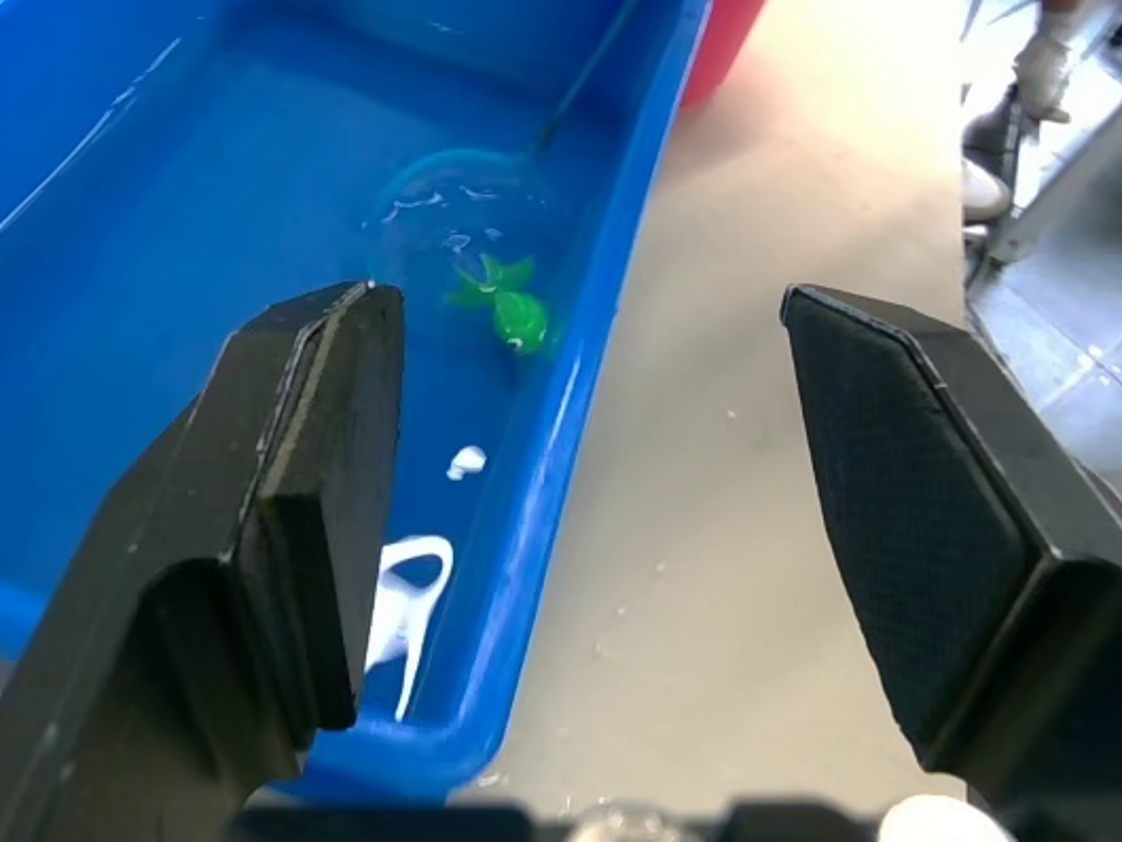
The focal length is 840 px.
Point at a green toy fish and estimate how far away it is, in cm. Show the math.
Location: (517, 314)
Edge pixels: (449, 298), (544, 307)
Span in pixels = √((544 - 449)² + (307 - 298)²) = 95 px
True span ≈ 2.9 cm
Depth = focal length · true span / span in pixels = 840 · 2.9 / 95 = 25.6 cm
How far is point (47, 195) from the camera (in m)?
0.25
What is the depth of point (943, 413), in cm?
6.4
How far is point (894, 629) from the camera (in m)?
0.07
